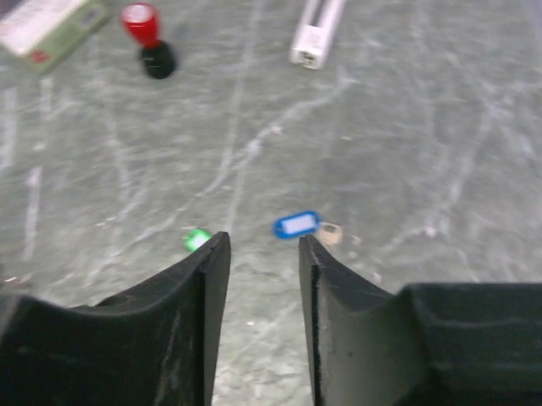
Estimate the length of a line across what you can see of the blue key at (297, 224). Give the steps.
Real size ≈ 5.0 cm
Edges: (273, 231), (320, 219)
Size in pixels = √((320 - 273)² + (231 - 219)²) = 49 px
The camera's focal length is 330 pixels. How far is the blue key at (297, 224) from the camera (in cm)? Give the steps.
Distance from the camera = focal length × real size / size in pixels = 330 × 5.0 / 49 = 33.7 cm
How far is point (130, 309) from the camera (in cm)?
6.7
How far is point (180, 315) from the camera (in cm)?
7.5
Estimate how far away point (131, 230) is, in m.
0.333
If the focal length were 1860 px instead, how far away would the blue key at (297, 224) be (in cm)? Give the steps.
Distance from the camera = focal length × real size / size in pixels = 1860 × 5.0 / 49 = 189.8 cm
